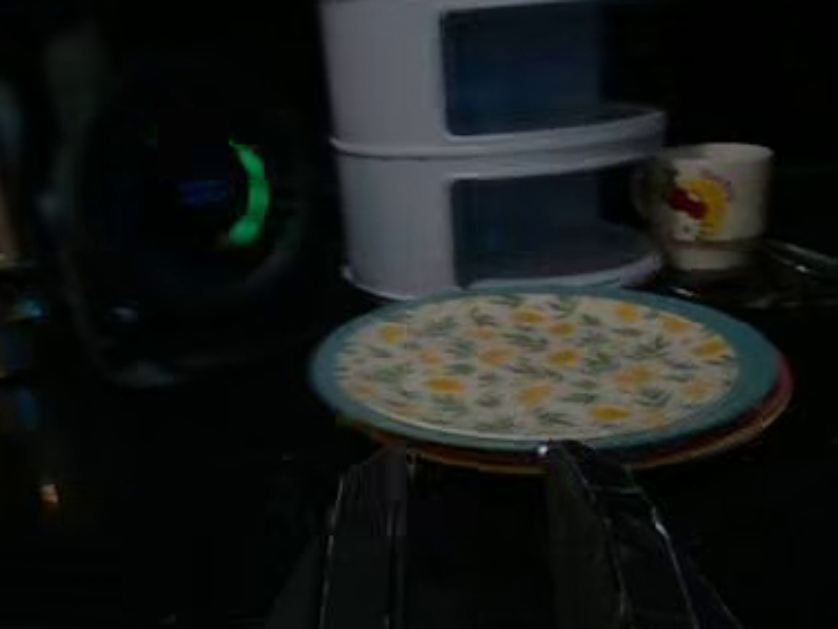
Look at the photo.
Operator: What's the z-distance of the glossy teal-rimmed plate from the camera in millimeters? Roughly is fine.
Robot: 435 millimeters
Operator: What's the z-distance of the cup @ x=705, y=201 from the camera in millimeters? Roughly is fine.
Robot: 625 millimeters
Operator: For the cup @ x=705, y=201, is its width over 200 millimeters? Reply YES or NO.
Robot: NO
